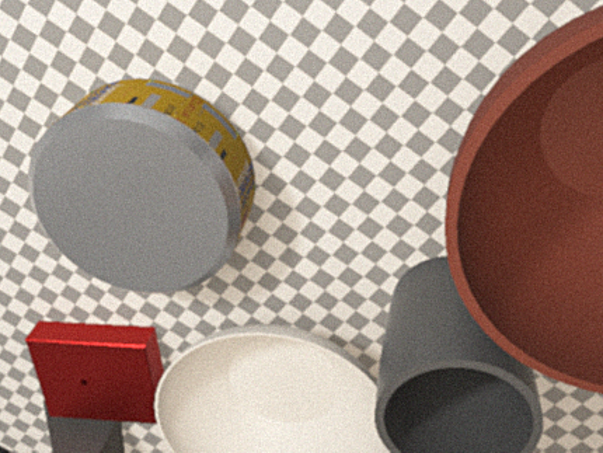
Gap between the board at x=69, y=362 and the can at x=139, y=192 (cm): 5
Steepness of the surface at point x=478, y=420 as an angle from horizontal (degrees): 88
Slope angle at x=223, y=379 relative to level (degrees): 29
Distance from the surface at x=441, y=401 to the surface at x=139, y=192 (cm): 15
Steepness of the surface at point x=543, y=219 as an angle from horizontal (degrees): 52
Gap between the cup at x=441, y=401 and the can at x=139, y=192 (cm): 7
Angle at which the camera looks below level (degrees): 57
